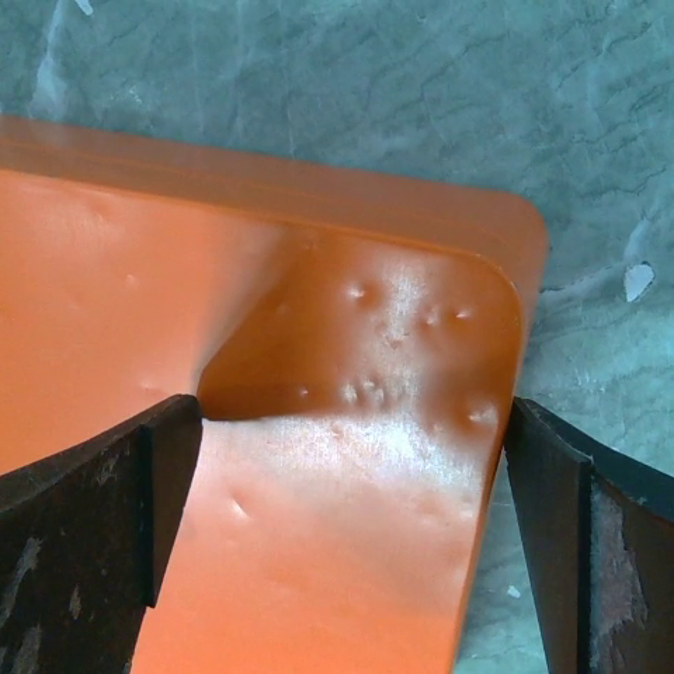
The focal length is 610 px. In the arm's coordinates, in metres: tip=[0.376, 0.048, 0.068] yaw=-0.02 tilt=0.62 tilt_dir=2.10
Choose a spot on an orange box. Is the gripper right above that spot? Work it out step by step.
Orange box: at (34, 274)
Spot straight below the gripper: (351, 410)
Error right in the picture ≈ -0.078 m
Error up in the picture ≈ 0.031 m
Picture right, in the arm's axes = (cos(yaw), sin(yaw)) = (cos(-0.02), sin(-0.02)) = (1.000, -0.020)
Picture up, in the arm's axes = (-sin(yaw), cos(yaw)) = (0.020, 1.000)
Move = error right × picture right + error up × picture up = -0.078 × (1.000, -0.020) + 0.031 × (0.020, 1.000) = (-0.077, 0.033) m
Goal = tip + move = (0.376, 0.048) + (-0.077, 0.033) = (0.299, 0.081) m
Length of the move = √((-0.077)² + 0.033²) = 0.084 m
Lined up (within 0.02 m)? 0.084 ≥ 0.02, so no
